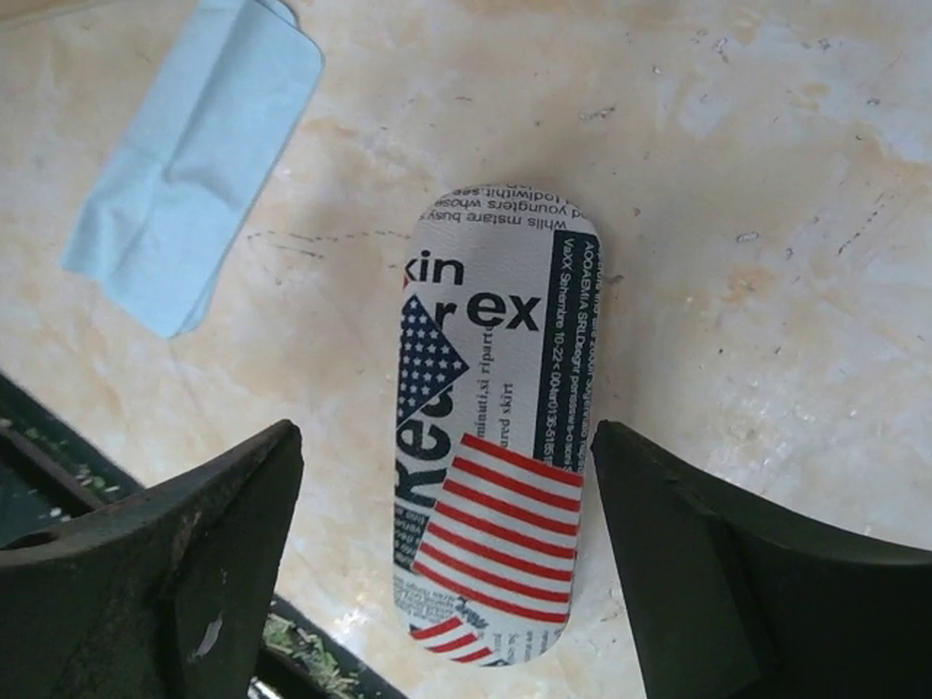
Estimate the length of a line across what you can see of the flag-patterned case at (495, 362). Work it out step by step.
Physical size ≈ 15.5 cm
Endpoints: (475, 663), (508, 185)
Size in the image = √((508 - 475)² + (663 - 185)²) = 479 px
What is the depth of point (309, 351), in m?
0.225
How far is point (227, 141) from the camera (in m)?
0.219
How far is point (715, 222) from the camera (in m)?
0.179
